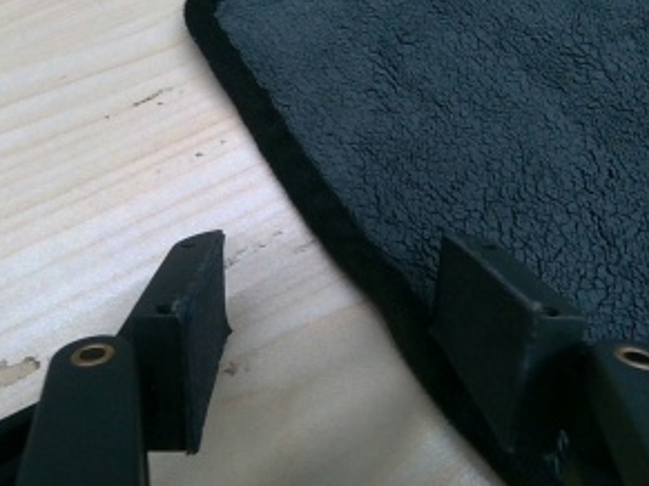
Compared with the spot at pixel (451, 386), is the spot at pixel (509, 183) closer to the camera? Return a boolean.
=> False
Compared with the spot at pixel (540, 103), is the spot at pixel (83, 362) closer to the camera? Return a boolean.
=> True
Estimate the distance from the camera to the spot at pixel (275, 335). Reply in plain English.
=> The spot at pixel (275, 335) sits 11.0 cm from the camera.
